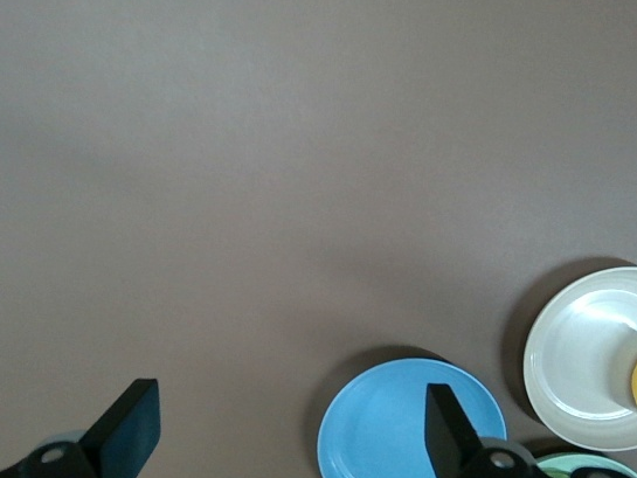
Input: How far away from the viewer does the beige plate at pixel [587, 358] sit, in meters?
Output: 0.471m.
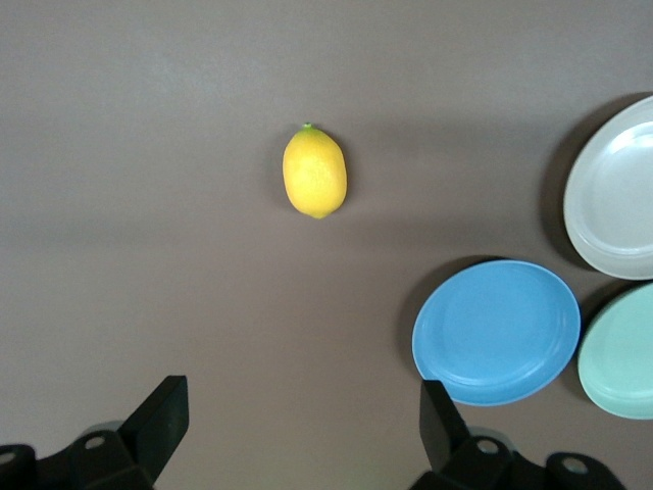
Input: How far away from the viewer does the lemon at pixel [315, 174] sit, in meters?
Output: 0.370m.
